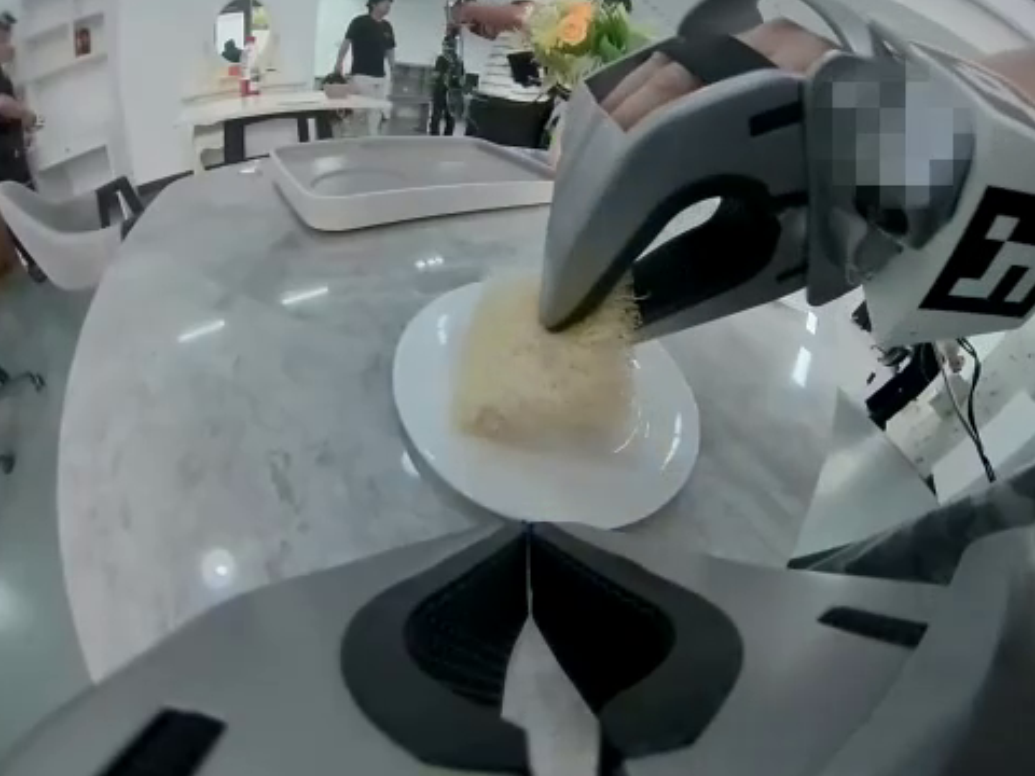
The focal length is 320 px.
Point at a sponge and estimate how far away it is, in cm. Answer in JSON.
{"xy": [529, 386], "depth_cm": 11.6}
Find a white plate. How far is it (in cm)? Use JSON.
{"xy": [624, 486], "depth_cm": 12.1}
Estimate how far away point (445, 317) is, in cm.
16.4
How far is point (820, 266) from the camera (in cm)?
9.2
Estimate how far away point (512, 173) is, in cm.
39.5
